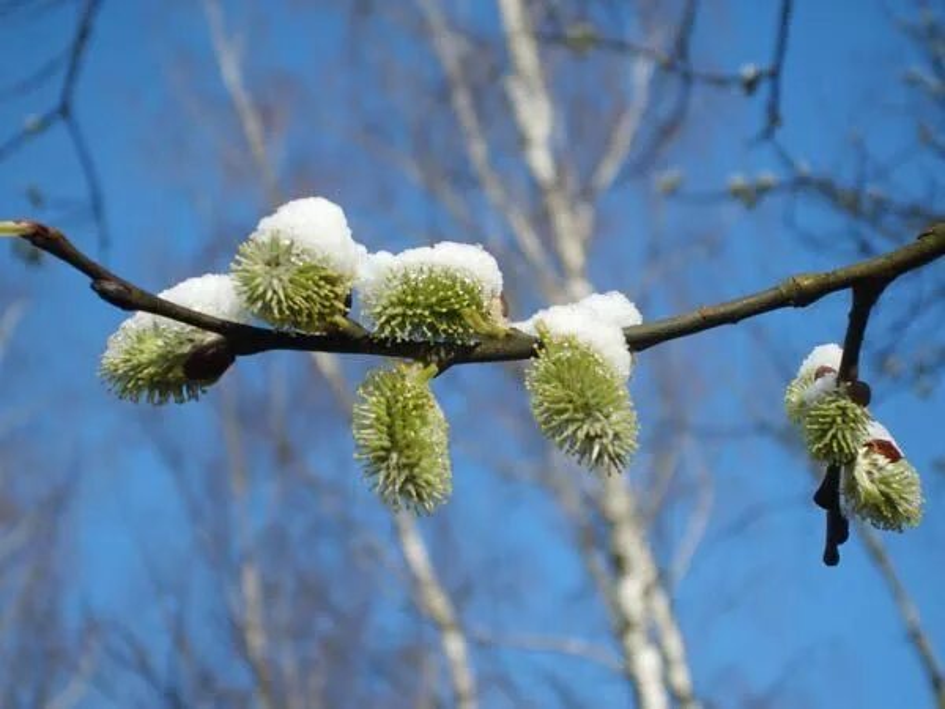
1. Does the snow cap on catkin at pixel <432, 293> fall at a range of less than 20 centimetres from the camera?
Nope
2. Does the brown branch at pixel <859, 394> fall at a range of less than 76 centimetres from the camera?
Yep
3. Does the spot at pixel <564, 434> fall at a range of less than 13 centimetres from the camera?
Nope
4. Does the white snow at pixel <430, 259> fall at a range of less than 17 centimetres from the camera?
Nope
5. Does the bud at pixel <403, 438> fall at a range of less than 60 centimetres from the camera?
Yep
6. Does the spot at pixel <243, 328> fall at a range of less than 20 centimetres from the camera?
Nope
